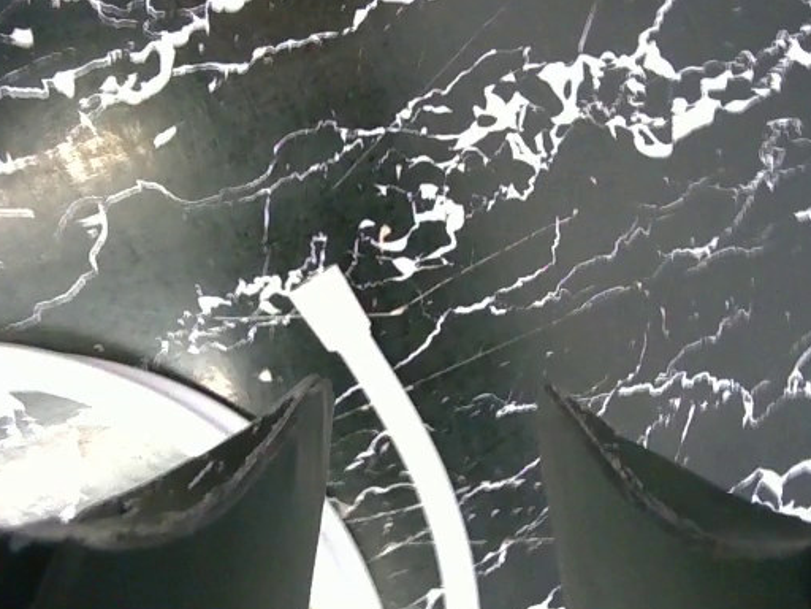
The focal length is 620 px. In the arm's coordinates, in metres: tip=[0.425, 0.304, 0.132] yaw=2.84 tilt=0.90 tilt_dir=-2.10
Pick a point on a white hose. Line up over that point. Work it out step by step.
White hose: pixel (327, 302)
Going straight down, the gripper lands at: (361, 355)
Gap right in the image ≈ -0.013 m
Gap up in the image ≈ 0.023 m
Image right, in the arm's axes = (cos(yaw), sin(yaw)) = (cos(2.84), sin(2.84)) = (-0.955, 0.297)
Image up, in the arm's axes = (-sin(yaw), cos(yaw)) = (-0.297, -0.955)
Move = gap right × image right + gap up × image up = -0.013 × (-0.955, 0.297) + 0.023 × (-0.297, -0.955) = (0.006, -0.026) m
New position = tip + move = (0.425, 0.304) + (0.006, -0.026) = (0.431, 0.278) m
Distance to move = √(0.006² + (-0.026)²) = 0.027 m
Lined up before moving (within 0.02 m)? 0.027 ≥ 0.02, so no
